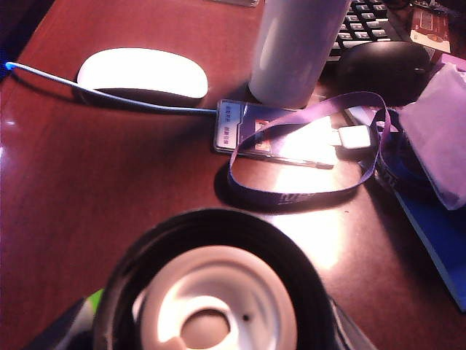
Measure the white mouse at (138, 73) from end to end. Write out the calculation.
Actual size ≈ 11.4 cm
Opposite edges: (82, 63), (207, 86)
Apparent size = √((207 − 82)² + (86 − 63)²) = 127 px
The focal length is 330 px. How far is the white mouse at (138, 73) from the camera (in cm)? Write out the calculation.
Depth = focal length × actual size ÷ apparent size = 330 × 11.4 ÷ 127 = 29.6 cm
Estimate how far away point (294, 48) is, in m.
0.271
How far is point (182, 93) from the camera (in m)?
0.295
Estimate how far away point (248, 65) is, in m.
0.359
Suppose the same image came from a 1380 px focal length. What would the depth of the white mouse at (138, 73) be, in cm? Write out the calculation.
Depth = focal length × actual size ÷ apparent size = 1380 × 11.4 ÷ 127 = 123.9 cm
